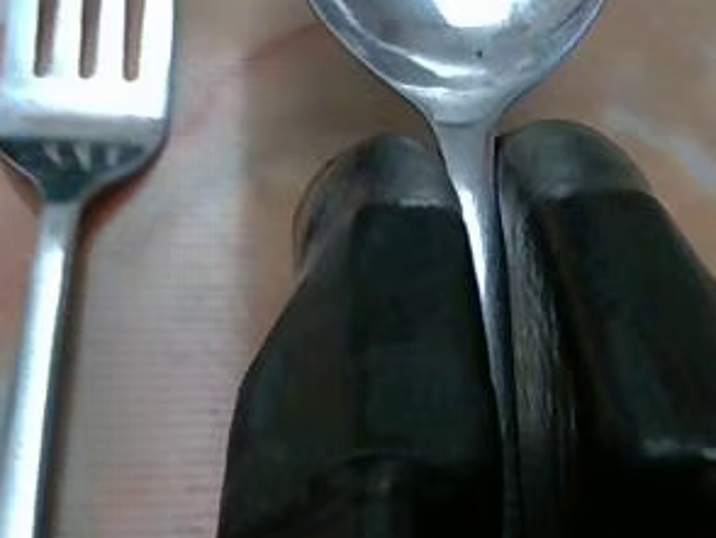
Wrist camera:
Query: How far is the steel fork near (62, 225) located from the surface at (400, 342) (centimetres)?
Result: approximately 6.6 cm
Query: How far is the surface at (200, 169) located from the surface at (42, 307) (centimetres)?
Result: approximately 2.8 cm
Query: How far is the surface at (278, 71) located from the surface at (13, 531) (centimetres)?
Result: approximately 6.9 cm
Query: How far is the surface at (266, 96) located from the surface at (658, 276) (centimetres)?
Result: approximately 7.7 cm
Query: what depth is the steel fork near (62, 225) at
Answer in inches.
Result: approximately 4.7 in
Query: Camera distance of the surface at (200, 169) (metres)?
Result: approximately 0.128 m
